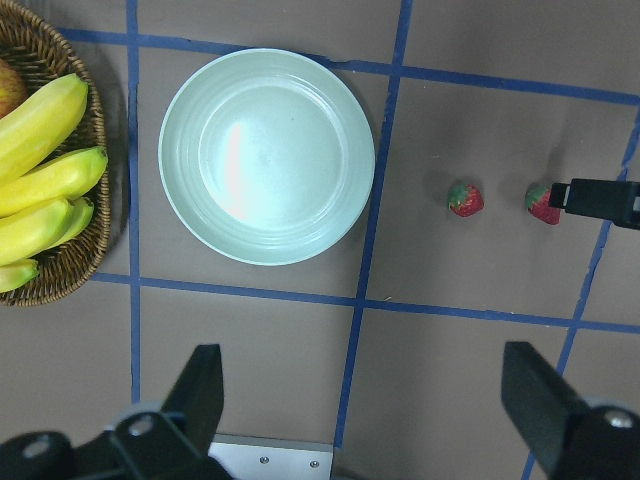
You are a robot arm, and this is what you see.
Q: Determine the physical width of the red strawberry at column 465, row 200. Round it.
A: 3 centimeters, roughly.
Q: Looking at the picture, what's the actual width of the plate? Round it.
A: It measures about 20 centimeters.
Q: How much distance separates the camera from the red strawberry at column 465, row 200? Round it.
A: The depth is 44 centimeters.
